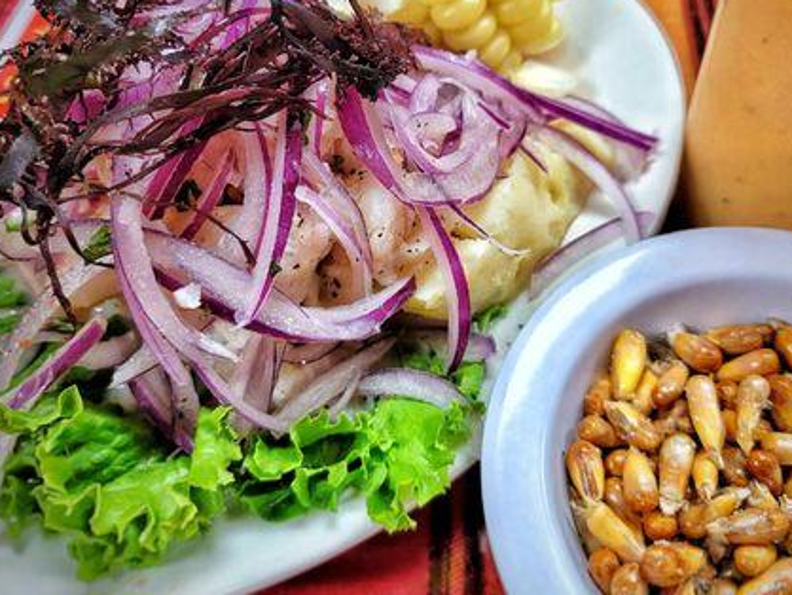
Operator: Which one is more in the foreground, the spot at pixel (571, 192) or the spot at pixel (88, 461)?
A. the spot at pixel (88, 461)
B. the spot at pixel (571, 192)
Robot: A
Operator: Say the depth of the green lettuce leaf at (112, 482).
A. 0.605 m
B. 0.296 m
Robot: B
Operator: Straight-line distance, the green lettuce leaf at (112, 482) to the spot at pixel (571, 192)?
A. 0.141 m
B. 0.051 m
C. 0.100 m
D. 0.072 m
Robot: A
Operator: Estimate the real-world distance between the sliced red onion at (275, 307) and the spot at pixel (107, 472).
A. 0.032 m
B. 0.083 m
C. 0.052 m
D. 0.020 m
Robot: C
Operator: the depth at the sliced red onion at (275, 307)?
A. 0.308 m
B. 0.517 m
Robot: A
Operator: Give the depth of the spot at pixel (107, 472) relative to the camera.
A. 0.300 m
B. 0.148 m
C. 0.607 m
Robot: A
